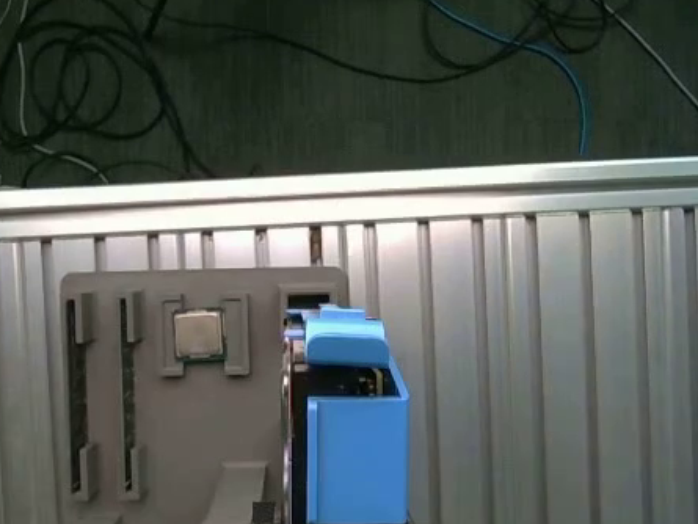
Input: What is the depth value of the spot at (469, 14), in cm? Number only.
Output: 133.7
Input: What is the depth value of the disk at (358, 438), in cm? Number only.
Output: 11.5
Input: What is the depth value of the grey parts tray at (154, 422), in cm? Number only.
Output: 43.7
